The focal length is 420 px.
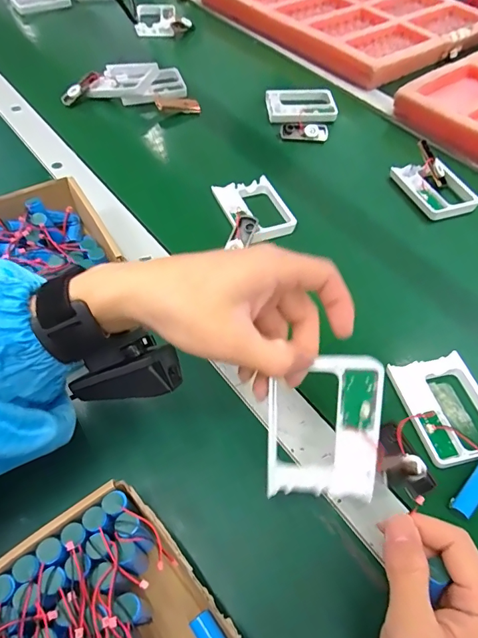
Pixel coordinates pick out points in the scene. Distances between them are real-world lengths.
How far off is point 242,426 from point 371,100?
60.2 cm

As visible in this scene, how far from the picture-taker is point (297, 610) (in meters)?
0.255

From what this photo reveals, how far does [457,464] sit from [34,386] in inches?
12.06

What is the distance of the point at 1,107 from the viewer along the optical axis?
0.639 metres

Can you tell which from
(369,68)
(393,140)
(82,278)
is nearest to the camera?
(82,278)

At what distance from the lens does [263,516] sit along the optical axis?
287mm

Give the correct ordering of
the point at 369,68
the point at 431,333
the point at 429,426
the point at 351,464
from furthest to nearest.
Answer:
the point at 369,68 > the point at 431,333 > the point at 429,426 > the point at 351,464

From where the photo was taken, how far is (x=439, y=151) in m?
0.589

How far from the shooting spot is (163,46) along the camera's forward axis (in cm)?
82.5

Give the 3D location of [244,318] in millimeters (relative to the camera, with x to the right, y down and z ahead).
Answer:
(3, 1, 221)

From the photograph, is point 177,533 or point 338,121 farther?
point 338,121

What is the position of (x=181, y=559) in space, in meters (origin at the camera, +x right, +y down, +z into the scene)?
(-0.032, 0.136, 0.221)

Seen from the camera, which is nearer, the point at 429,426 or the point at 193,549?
the point at 193,549

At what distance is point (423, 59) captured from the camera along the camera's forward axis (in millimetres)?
718

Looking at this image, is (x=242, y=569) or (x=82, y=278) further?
(x=242, y=569)

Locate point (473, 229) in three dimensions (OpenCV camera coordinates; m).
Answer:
(0.273, -0.099, 0.501)

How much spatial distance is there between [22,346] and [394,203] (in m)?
0.457

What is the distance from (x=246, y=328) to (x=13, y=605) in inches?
7.54

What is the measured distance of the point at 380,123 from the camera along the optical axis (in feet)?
2.074

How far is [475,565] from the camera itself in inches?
7.93

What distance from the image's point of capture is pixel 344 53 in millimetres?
703

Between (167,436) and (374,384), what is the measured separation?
0.167 meters

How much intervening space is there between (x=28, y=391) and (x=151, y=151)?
56.0 centimetres
